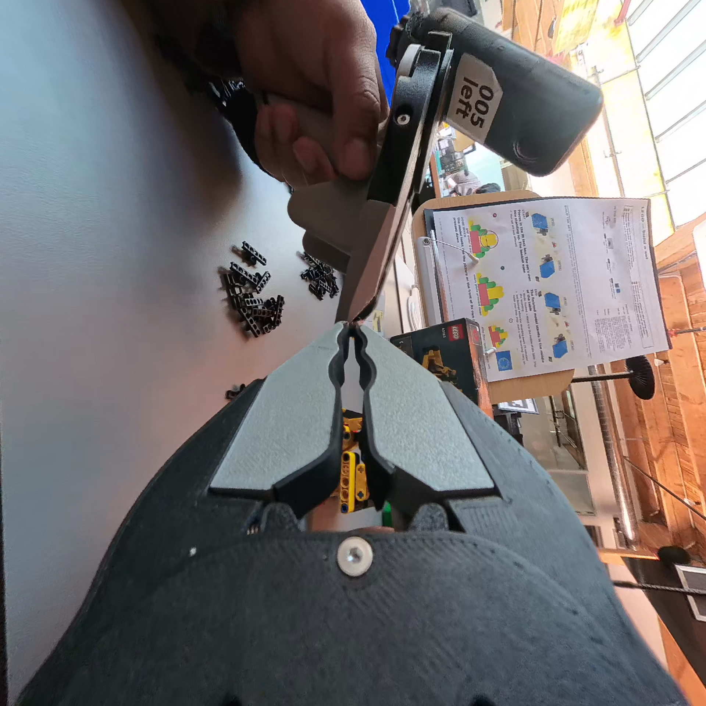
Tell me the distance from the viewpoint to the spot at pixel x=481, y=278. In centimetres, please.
48.1cm.
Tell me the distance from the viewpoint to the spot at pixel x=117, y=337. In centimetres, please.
12.0cm.
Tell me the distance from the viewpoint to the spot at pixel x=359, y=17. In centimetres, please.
14.4cm.
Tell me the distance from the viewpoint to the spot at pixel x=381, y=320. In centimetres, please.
40.7cm.
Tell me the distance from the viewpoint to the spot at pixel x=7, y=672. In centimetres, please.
8.3cm.
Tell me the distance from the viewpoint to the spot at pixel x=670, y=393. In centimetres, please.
473.9cm.
